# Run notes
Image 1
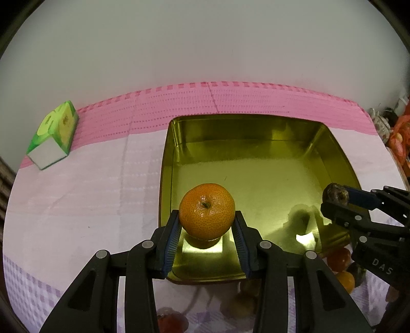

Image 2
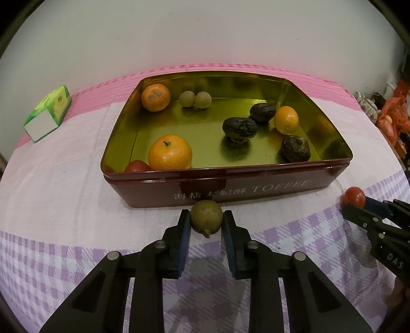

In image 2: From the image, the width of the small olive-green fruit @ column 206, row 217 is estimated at 2.6 centimeters.
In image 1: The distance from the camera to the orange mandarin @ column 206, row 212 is 10.0 centimeters.
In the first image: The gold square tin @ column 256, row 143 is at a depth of 22.4 centimeters.
